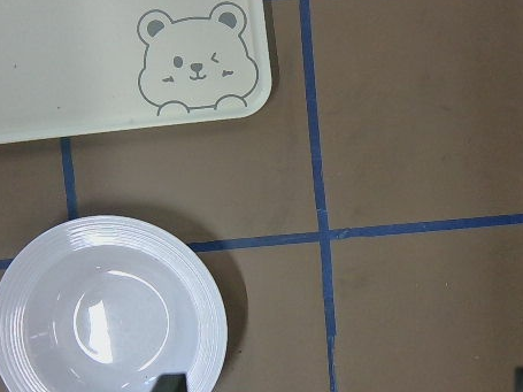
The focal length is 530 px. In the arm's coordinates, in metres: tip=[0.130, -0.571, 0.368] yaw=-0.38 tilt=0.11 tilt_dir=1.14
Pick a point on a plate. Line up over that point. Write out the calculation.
Plate: at (108, 328)
Where the gripper would land: (319, 247)
Error right in the image ~ -0.212 m
Error up in the image ~ -0.075 m
Image right, in the arm's axes = (cos(yaw), sin(yaw)) = (cos(-0.38), sin(-0.38)) = (0.929, -0.371)
Image up, in the arm's axes = (-sin(yaw), cos(yaw)) = (0.371, 0.929)
Move = error right * image right + error up * image up = -0.212 * (0.929, -0.371) + (-0.075) * (0.371, 0.929) = (-0.225, 0.009) m
New position = tip + move = (0.130, -0.571) + (-0.225, 0.009) = (-0.095, -0.562) m
Length of the move = sqrt((-0.225)**2 + 0.009**2) = 0.225 m
Lined up to begin with (within 0.02 m)? 0.225 >= 0.02, so no
